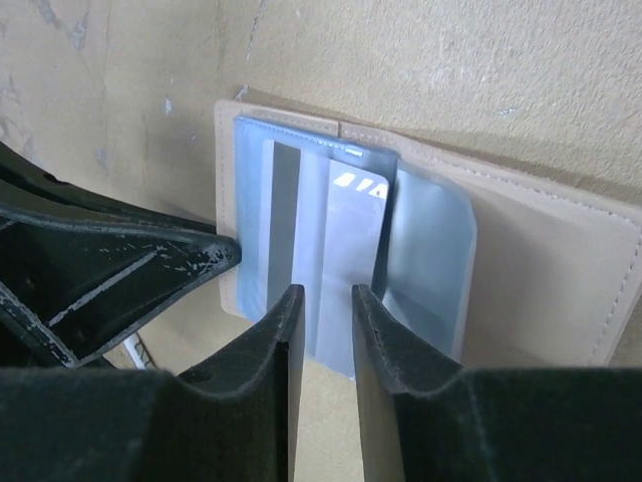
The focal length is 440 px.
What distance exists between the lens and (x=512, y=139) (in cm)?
12.2

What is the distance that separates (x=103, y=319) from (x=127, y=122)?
0.115 meters

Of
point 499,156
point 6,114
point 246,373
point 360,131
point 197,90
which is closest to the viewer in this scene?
point 246,373

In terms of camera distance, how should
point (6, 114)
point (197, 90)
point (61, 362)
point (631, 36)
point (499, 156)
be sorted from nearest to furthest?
1. point (631, 36)
2. point (499, 156)
3. point (61, 362)
4. point (197, 90)
5. point (6, 114)

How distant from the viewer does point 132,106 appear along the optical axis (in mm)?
236

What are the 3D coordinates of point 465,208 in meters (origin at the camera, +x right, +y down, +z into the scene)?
(0.044, -0.010, 0.130)

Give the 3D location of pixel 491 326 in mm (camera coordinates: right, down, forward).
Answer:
(56, 28, 142)

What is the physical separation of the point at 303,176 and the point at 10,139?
323 millimetres

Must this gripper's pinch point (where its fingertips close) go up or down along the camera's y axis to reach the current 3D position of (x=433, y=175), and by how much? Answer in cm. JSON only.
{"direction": "up", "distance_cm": 3.9}

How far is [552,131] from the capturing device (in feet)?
0.378

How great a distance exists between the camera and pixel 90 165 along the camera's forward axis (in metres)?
0.284

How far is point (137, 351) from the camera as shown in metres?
0.306

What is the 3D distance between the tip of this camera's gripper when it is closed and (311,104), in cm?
7.0

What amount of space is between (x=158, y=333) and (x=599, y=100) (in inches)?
10.84

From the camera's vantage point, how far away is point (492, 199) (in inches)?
5.12

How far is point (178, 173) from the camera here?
0.226m

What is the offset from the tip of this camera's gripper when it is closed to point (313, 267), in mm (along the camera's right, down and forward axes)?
(-5, -7, 21)

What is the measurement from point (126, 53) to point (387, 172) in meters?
0.164

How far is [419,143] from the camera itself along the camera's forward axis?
0.459 feet

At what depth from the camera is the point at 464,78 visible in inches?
4.95

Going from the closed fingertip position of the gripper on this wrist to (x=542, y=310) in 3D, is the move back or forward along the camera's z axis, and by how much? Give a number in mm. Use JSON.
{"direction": "back", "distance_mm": 20}

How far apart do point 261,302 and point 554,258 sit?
12.2cm

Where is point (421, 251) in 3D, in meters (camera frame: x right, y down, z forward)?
(0.033, 0.003, 0.142)

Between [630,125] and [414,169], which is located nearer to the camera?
[630,125]

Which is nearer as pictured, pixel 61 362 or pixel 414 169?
pixel 414 169

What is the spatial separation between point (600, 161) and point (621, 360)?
0.057m

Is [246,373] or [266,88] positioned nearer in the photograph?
[246,373]
